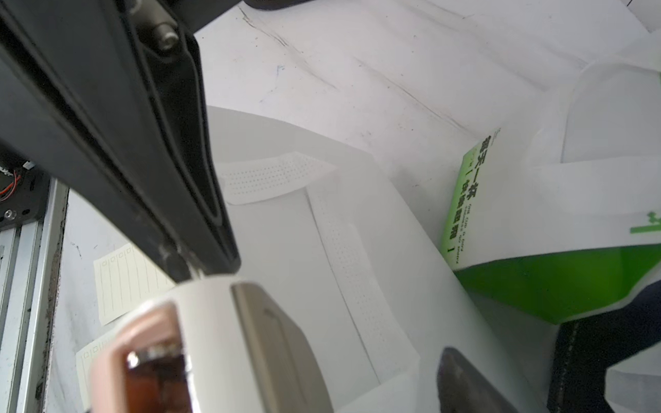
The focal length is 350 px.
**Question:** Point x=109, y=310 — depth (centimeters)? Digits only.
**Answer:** 34.3

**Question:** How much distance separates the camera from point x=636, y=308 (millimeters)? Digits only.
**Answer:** 223

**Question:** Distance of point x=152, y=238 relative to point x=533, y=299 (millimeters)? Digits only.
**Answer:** 294

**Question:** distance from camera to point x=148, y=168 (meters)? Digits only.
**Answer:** 0.073

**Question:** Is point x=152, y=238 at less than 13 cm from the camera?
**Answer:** yes

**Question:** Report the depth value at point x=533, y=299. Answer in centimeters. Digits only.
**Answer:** 29.0

